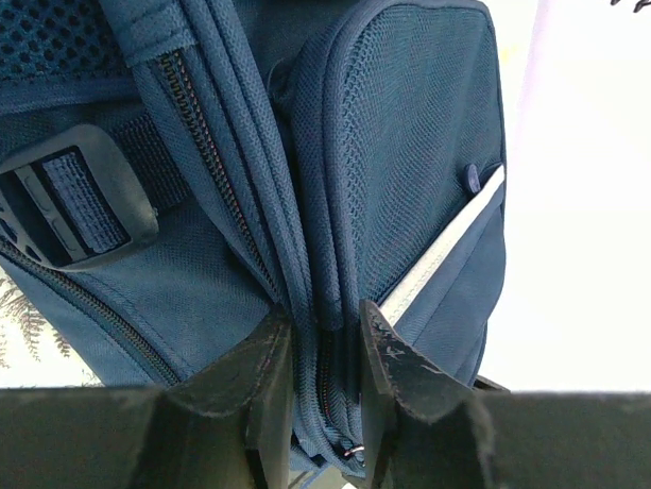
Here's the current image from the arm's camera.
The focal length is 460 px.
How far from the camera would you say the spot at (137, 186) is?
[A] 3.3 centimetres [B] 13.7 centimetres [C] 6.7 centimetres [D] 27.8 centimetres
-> B
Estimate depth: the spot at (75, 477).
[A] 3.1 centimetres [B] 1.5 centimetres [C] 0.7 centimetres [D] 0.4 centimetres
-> A
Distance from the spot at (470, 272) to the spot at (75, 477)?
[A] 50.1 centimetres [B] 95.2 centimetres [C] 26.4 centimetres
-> C
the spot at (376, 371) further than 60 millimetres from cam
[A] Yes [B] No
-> A
